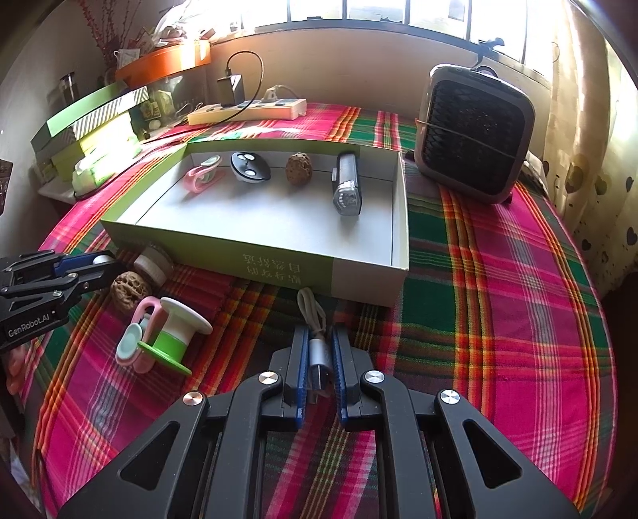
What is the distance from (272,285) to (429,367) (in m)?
0.104

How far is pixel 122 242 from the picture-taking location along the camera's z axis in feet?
0.529

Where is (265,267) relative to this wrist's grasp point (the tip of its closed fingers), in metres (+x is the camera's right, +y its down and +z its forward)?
(-0.030, -0.037, 0.005)

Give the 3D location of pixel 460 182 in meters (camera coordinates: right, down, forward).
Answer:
(0.143, -0.086, 0.205)

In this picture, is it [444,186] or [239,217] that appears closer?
[239,217]

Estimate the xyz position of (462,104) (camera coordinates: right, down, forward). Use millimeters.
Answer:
(131, -147, 155)

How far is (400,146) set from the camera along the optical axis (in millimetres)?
296

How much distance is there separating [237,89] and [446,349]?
0.523 meters

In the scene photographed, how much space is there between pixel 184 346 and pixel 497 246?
0.240 meters

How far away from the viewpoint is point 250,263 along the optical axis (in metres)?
0.134

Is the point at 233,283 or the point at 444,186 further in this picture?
the point at 444,186

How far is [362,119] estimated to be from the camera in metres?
0.375

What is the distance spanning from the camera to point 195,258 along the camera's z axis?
0.146 metres

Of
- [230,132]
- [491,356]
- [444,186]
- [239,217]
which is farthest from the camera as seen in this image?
[230,132]

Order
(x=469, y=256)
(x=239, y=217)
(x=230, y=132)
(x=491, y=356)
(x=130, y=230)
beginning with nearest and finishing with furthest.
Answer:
1. (x=491, y=356)
2. (x=130, y=230)
3. (x=469, y=256)
4. (x=239, y=217)
5. (x=230, y=132)

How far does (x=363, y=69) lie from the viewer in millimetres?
407

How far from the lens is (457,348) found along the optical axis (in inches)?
4.71

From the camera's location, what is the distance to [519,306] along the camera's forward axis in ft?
0.436

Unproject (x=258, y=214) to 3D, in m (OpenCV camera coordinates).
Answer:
(-0.048, -0.043, 0.192)

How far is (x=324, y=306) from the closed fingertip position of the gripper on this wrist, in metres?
0.018

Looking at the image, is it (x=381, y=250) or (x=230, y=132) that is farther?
(x=230, y=132)

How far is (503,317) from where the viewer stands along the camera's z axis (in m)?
0.129

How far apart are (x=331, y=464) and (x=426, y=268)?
13.3 cm

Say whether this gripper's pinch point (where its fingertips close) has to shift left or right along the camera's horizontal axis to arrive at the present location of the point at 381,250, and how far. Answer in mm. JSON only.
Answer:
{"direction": "right", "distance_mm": 44}

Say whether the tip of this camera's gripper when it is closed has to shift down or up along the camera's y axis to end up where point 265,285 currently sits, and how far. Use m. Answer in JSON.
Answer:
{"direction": "up", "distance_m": 0.026}

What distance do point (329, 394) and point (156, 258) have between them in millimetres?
133

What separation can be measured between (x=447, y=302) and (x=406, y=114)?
50.1 cm
